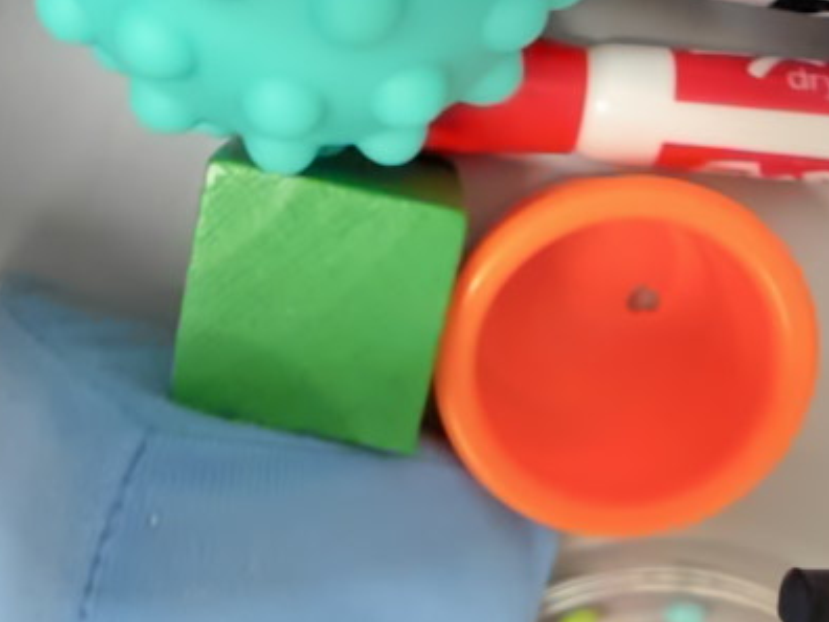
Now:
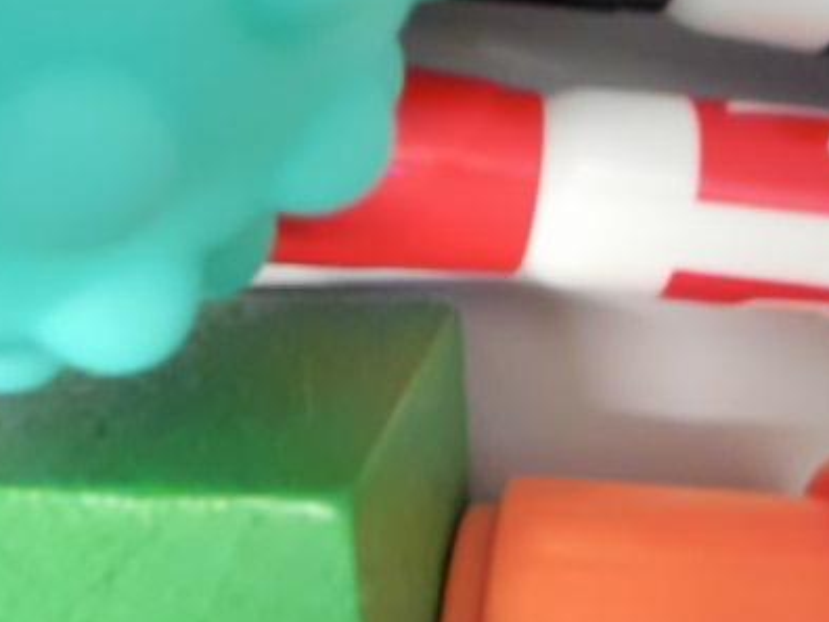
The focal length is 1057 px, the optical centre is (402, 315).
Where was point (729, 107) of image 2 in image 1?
[691, 51]
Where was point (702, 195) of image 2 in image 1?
[677, 98]
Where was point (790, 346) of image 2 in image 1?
[737, 201]
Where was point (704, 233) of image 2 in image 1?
[679, 120]
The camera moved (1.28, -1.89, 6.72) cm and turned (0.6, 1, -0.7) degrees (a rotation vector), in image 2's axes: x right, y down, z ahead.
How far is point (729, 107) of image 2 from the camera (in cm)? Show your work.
Same point in image 1: (691, 51)
Lens distortion: small
Corrected for the turn = (691, 51) rotated by (-0.6, -1, 0.7) degrees = (674, 67)
Shift in x = 674 - 729 = -55 px
Pixels from centre = 674 - 402 = 272 px
Depth = (focal length * move right - pixels from centre * move ahead) / shift = (1057 * 1.28 - 272 * 6.72) / (-55) = (1352.96 - 1827.84) / (-55) = -474.88 / (-55) = 8.6 cm
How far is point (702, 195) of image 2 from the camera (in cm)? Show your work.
Same point in image 1: (677, 98)
Lens distortion: small
Corrected for the turn = (677, 98) rotated by (-0.6, -1, 0.7) degrees = (659, 114)
Shift in y = 114 - 195 = -81 px
Pixels from centre = 114 - 315 = -201 px
Depth = (focal length * move down - pixels from centre * move ahead) / shift = (1057 * (-1.89) - (-201) * 6.72) / (-81) = (-1997.73 - (-1350.72)) / (-81) = -647.01 / (-81) = 8.0 cm
